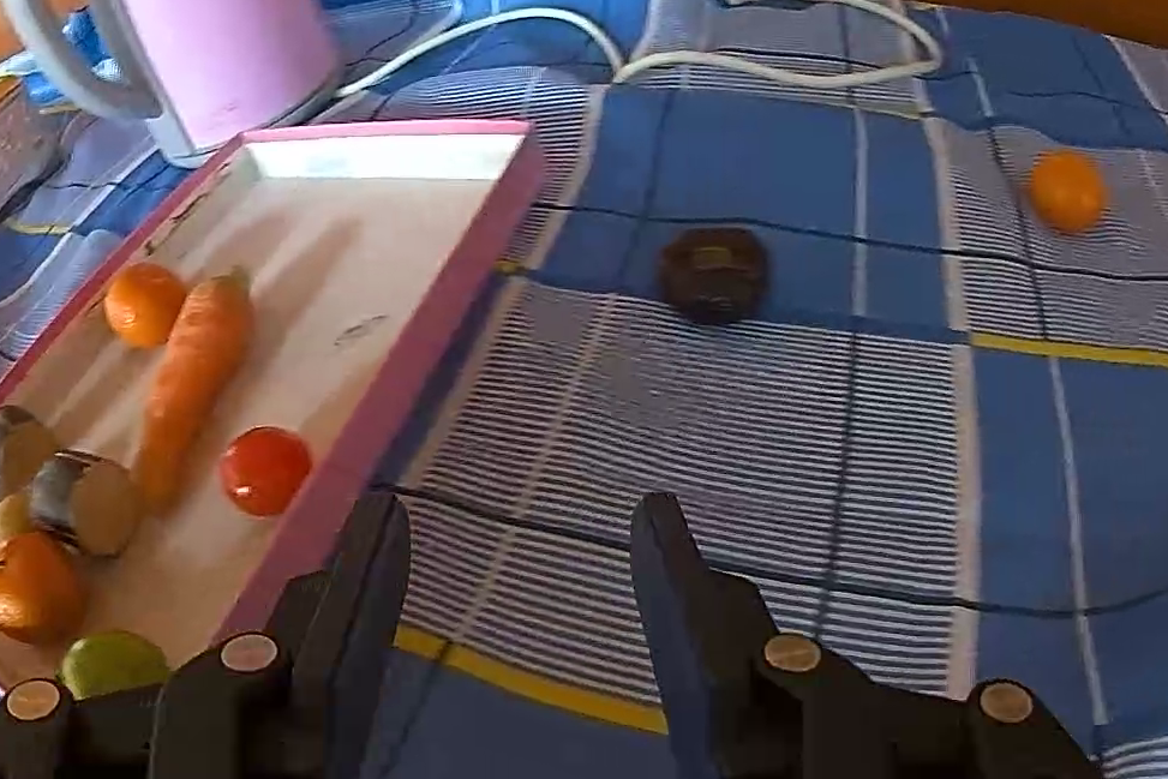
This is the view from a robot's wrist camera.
### From the camera's spot, on which side of the small orange at pixel <1066, 189> should I tell someone to look for the dark round fruit at pixel <716, 270>, right or left?
Left

### In the camera's image, would moving the dark round fruit at pixel <716, 270> straight to the right head it toward the small orange at pixel <1066, 189>?
Yes

